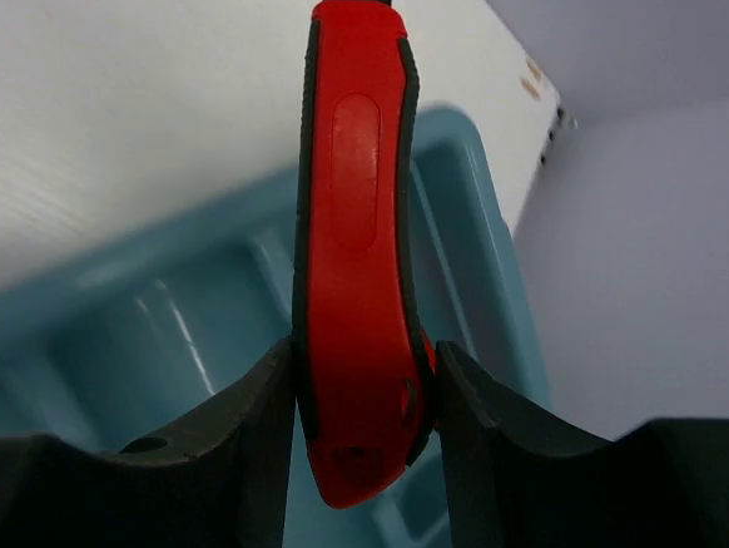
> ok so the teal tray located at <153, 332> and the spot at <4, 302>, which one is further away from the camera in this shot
For the teal tray located at <153, 332> versus the spot at <4, 302>, the deeper object is the teal tray located at <153, 332>.
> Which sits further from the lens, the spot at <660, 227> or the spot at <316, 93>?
Between the spot at <660, 227> and the spot at <316, 93>, the one that lies farther from the camera is the spot at <660, 227>.
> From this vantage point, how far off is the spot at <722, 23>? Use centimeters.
The distance between the lens and the spot at <722, 23> is 36.5 cm.
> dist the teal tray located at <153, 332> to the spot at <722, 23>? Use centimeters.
The real-world distance between the teal tray located at <153, 332> and the spot at <722, 23> is approximately 45.5 cm.
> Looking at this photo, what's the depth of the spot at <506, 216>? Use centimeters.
Seen from the camera, the spot at <506, 216> lies at a depth of 45.8 cm.
